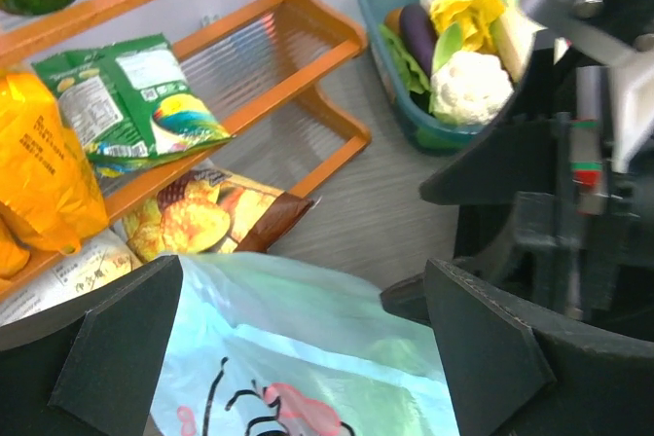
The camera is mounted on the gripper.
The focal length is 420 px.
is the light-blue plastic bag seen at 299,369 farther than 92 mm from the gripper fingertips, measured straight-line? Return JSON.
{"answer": true}

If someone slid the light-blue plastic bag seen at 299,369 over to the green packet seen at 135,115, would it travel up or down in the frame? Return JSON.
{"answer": "up"}

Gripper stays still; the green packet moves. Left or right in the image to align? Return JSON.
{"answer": "right"}

